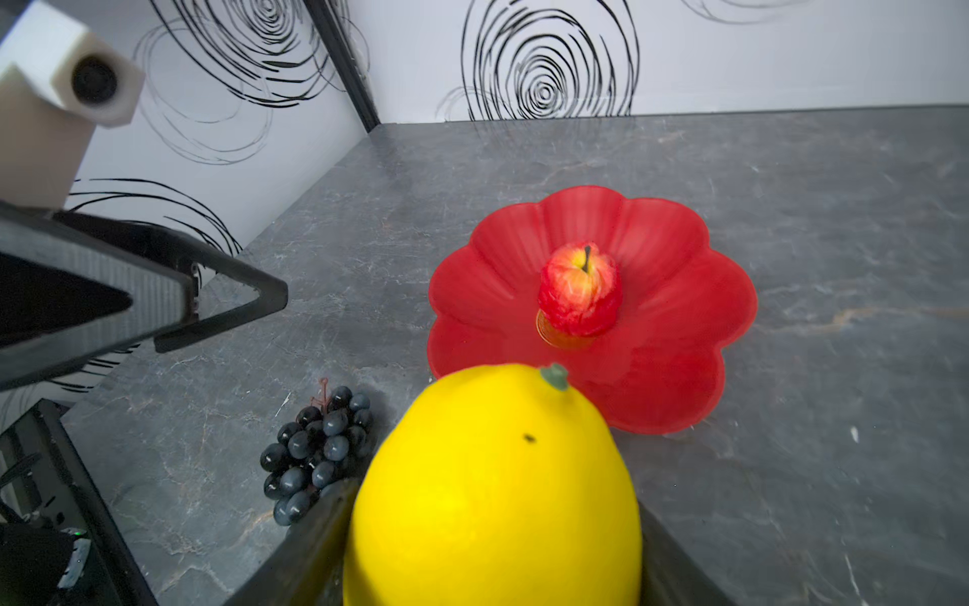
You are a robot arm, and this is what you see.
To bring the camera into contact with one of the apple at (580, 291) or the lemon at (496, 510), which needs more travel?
The apple
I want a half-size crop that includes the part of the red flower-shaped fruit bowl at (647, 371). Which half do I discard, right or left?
Left
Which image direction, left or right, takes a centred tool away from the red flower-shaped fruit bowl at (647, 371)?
Left
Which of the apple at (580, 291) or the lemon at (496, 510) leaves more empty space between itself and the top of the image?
The lemon
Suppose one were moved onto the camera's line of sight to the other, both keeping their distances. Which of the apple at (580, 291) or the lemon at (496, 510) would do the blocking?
The lemon
